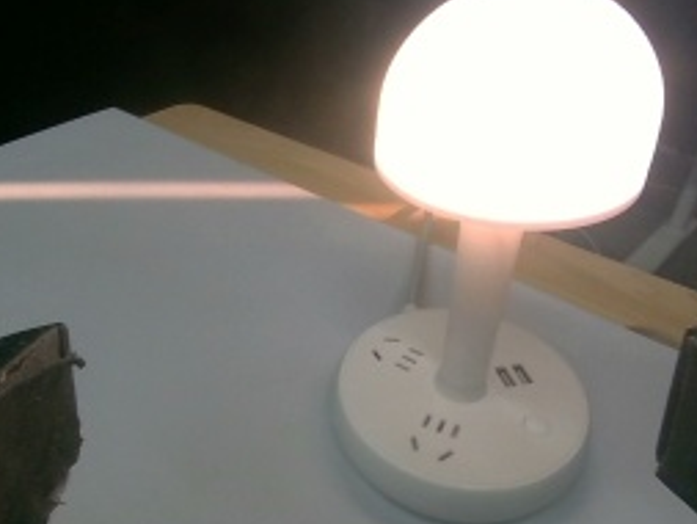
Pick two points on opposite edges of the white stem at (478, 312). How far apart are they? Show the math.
Real size: about 2.0 cm
Edge pixels: (453, 307), (502, 317)
Size in the image = sqrt((502 - 453)^2 + (317 - 307)^2) = 50 px
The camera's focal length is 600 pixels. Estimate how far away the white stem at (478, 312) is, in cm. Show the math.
Depth = focal length * real size / size in the image = 600 * 2.0 / 50 = 24.0 cm
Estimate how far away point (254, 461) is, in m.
0.28
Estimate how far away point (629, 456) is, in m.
0.28
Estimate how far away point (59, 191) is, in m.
0.49
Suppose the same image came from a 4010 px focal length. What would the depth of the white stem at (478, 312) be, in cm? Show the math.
Depth = focal length * real size / size in the image = 4010 * 2.0 / 50 = 160.4 cm
